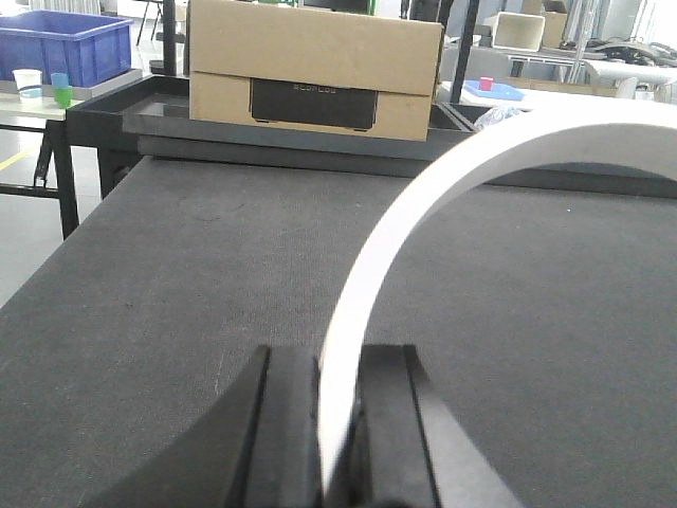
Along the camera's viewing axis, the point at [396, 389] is 3.5 in out.
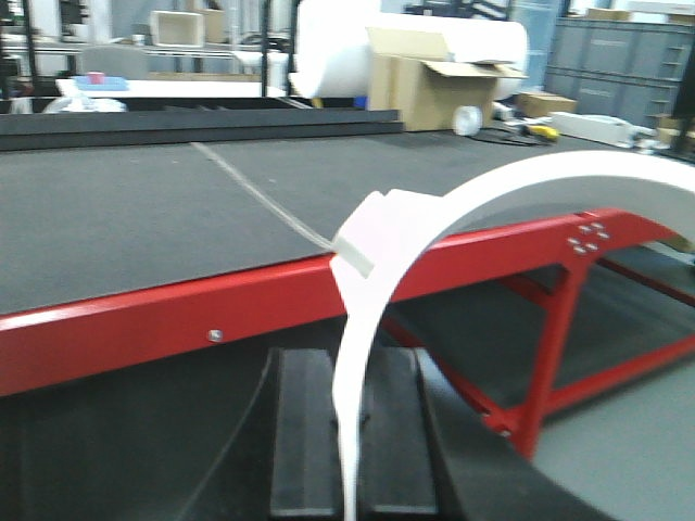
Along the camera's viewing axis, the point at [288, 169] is 54.6 in out.
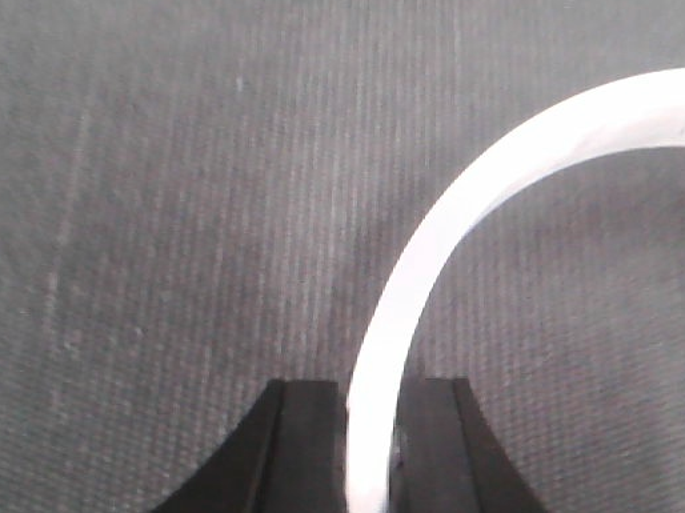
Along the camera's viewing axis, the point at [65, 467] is 5.0 in out.
